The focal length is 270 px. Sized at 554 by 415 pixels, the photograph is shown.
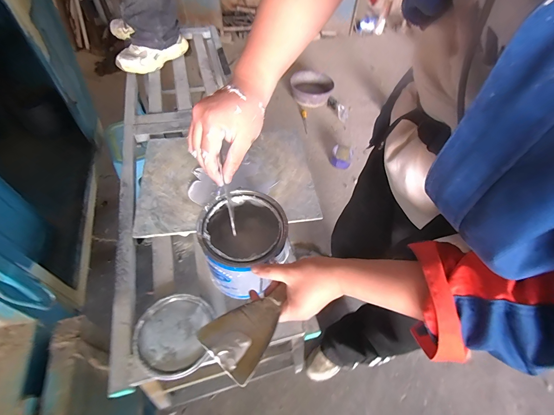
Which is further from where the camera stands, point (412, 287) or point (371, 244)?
point (371, 244)

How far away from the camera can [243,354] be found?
1.064 feet

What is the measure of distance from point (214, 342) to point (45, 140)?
1266 millimetres

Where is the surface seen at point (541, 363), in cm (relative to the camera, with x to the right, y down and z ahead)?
(22.4, 13.3, 23.3)

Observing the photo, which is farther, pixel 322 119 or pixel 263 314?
pixel 322 119

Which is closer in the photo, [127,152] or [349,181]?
[127,152]

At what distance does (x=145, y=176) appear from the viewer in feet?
2.368

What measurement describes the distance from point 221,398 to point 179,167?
88.6cm

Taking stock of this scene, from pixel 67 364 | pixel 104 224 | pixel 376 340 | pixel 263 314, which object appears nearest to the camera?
pixel 263 314

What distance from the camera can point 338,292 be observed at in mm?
368

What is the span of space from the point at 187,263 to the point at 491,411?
1422mm

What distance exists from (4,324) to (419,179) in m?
0.688

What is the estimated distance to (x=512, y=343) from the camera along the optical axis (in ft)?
0.847

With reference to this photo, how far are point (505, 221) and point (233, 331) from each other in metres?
0.305

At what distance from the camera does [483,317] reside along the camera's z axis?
0.866 ft

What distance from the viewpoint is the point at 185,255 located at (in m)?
1.365

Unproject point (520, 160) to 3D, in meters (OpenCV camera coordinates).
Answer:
(0.152, -0.029, 0.171)

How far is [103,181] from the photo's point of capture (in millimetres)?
1586

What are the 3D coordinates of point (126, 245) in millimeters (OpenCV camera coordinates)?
(-330, 83, 601)

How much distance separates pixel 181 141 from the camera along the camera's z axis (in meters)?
0.790

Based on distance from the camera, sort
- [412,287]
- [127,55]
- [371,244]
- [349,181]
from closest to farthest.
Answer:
[412,287] → [371,244] → [127,55] → [349,181]

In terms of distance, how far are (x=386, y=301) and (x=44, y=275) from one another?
0.751m

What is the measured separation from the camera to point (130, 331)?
1.648 ft
